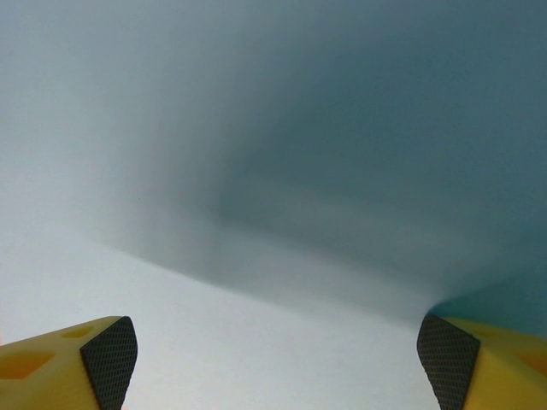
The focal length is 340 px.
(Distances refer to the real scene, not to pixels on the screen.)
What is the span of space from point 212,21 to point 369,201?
62 mm

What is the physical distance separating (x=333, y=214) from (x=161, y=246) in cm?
5.8

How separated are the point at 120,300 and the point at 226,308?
4.4 cm

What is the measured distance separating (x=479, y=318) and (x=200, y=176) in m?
0.09

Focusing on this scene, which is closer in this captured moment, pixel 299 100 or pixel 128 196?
pixel 299 100

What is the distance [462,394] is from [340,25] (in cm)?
9.0

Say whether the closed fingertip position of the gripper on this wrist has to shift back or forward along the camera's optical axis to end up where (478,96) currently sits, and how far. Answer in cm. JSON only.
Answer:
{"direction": "back", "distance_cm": 1.9}

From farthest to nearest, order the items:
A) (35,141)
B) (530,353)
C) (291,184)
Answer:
(35,141) > (291,184) > (530,353)

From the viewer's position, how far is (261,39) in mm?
84

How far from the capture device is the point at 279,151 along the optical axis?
9.1 cm

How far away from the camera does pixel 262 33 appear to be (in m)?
0.08

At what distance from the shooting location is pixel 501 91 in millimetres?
72

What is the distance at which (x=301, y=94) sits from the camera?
85 mm

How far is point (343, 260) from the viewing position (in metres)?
0.09

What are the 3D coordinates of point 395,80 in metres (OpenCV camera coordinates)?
(0.028, -0.030, 0.078)

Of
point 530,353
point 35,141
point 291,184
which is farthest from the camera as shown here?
point 35,141

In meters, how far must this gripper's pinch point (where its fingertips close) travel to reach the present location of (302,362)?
0.02

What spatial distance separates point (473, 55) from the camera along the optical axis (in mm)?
72

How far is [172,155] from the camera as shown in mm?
101

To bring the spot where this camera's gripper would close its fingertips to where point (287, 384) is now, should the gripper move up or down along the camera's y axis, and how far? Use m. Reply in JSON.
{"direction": "down", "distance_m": 0.025}

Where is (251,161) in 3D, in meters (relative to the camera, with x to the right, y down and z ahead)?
(-0.006, -0.013, 0.094)

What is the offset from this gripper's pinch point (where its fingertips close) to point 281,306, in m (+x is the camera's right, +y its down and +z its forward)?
(0.001, -0.004, 0.011)

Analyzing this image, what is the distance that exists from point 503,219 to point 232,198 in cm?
7.0

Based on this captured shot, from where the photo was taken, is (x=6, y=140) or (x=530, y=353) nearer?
(x=530, y=353)

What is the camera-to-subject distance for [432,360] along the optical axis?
0.09 meters

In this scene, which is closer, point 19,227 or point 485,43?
point 485,43

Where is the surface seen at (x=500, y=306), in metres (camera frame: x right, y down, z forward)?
(0.058, 0.025, 0.085)
